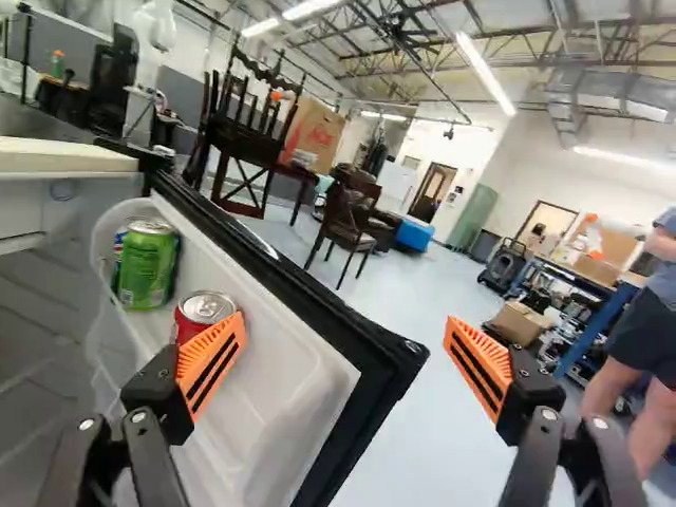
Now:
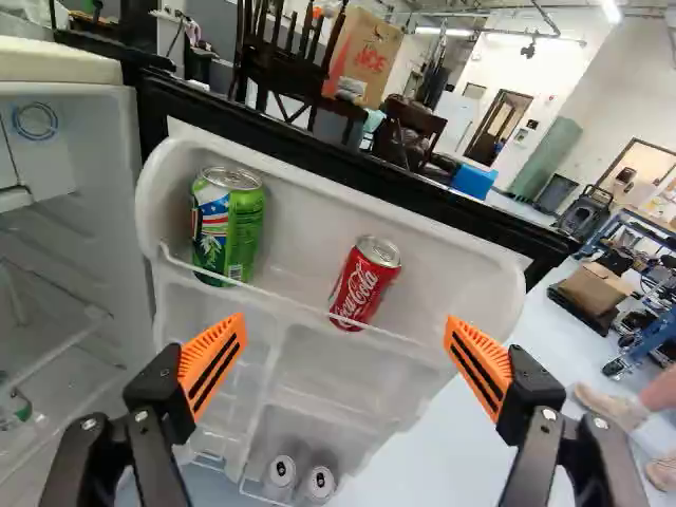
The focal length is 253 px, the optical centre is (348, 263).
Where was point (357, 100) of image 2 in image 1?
[309, 167]
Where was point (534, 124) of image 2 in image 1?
[461, 189]
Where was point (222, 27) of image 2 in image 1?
[188, 100]
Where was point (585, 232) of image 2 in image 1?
[509, 277]
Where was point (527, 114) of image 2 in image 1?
[454, 182]
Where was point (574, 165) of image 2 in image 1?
[496, 222]
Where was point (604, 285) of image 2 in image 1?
[525, 320]
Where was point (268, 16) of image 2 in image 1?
[233, 95]
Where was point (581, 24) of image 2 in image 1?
[487, 115]
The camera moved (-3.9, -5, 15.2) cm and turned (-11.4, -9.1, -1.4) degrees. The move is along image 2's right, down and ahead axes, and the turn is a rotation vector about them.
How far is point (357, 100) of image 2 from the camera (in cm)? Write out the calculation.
Same point in image 1: (309, 167)
Lens distortion: small
Without the rotation = (309, 167) rotated by (11.4, 9.1, 1.4) degrees = (351, 105)
Disparity in x = 351 − 357 = -6 px, too small to triangulate
Estimated depth ≈ 202.3 cm
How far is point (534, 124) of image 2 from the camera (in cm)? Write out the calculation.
Same point in image 1: (461, 189)
Lens distortion: small
Without the rotation = (461, 189) rotated by (11.4, 9.1, 1.4) degrees = (529, 123)
Disparity in x = 529 − 534 = -5 px, too small to triangulate
Estimated depth ≈ 489.7 cm
